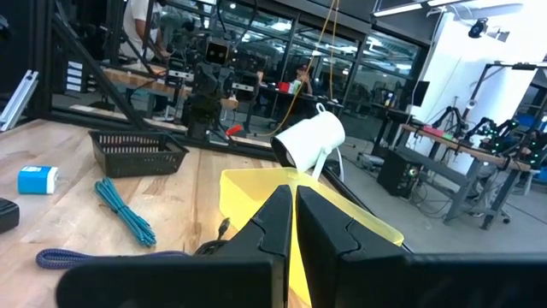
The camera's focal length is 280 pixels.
> Tell me whether the jaws would still fall short of the blue charger seen at x=37, y=178 once pushed 100 mm along their axis. Answer yes or no.
yes
> Gripper needs to go left or right to reach the blue charger seen at x=37, y=178?
left
